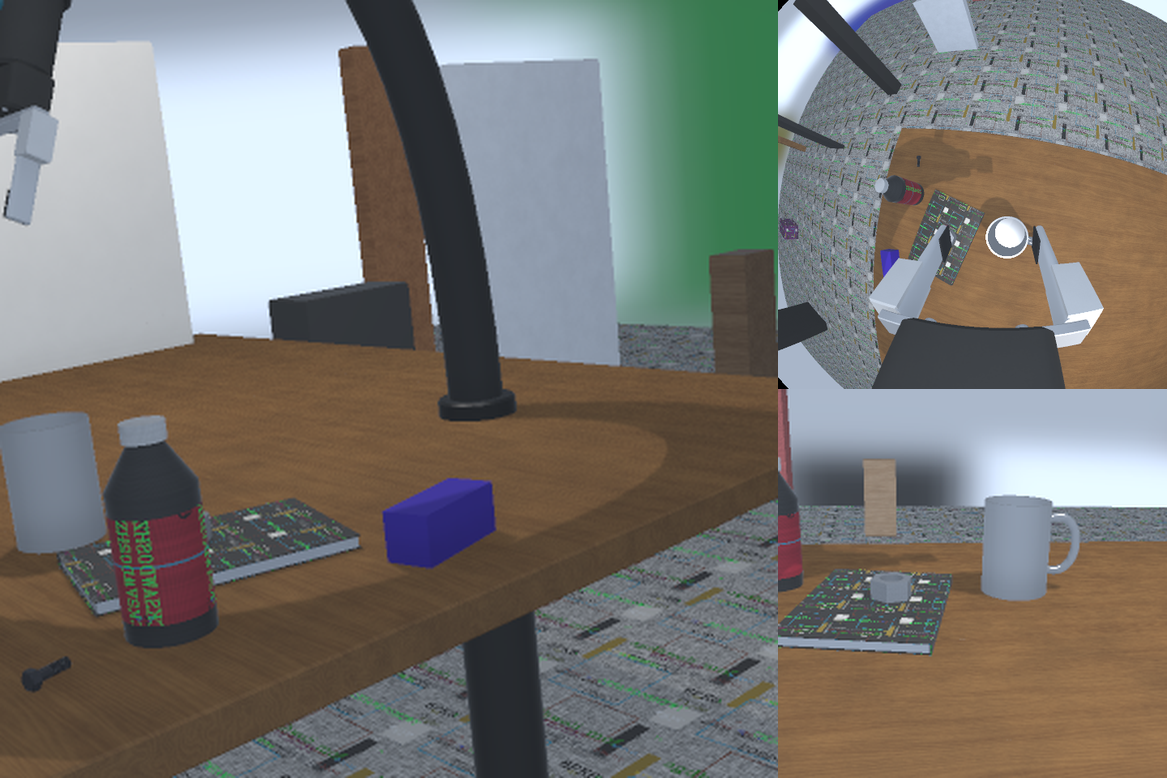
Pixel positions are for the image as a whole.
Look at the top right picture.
(1) How far in front of the tool tip does the bottle sit along the gripper's pointing direction, ignoring sideways offset, in inches?
Solution: 7.9 inches
(2) How far in front of the tool tip does the block sit along the gripper's pointing direction, ignoring sideways offset, in inches?
Solution: 7.6 inches
(3) How much higher or lower than the tool line is the block, as seen by the wrist camera, in inches?
Solution: Down: 8.3 inches
(4) Relative to the gripper, how far over to the left or right is the block, in inches?
Solution: Left: 11.7 inches
(5) left shift needed to align gripper with the bottle? Write 1 for yes and 0 for no.
Solution: 1
